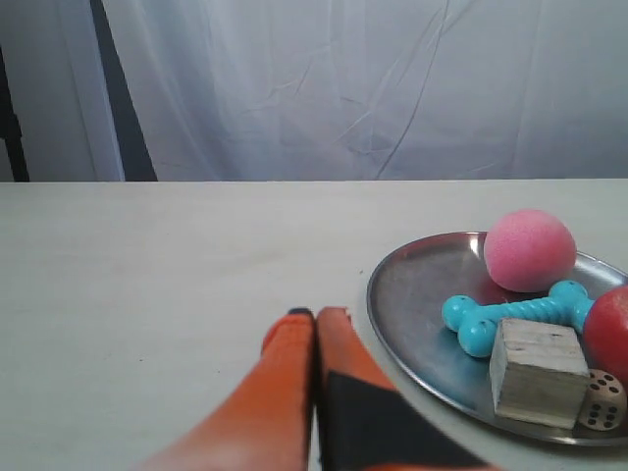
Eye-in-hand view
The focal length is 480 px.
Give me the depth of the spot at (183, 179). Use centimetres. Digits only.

92.8

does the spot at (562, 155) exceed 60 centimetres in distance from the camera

Yes

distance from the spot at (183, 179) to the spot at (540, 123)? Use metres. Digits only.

0.650

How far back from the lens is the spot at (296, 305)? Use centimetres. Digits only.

45.8

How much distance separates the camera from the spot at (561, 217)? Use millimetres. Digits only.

621

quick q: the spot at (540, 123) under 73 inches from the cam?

Yes

